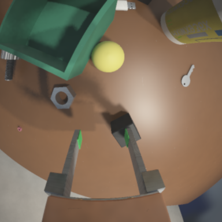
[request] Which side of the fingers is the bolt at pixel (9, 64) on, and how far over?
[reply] left: 14.7 centimeters
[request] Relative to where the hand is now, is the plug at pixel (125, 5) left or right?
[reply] right
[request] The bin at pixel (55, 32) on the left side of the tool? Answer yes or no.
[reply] yes
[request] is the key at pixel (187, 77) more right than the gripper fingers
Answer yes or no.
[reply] yes
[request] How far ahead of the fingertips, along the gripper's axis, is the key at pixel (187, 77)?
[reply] approx. 3.1 centimeters
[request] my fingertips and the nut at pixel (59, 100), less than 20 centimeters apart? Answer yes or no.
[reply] yes
